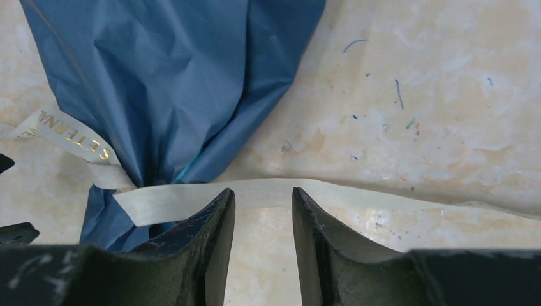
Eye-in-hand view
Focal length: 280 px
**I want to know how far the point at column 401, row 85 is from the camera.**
22.0 centimeters.

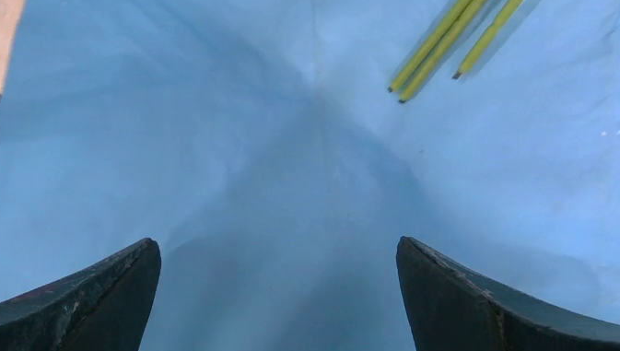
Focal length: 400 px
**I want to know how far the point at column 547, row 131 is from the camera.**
18.4 centimeters.

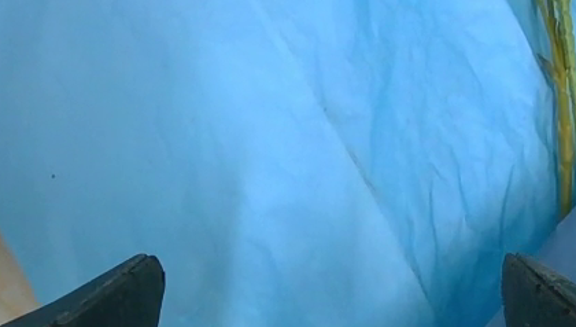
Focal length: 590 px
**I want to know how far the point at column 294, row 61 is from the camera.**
26.4 centimeters.

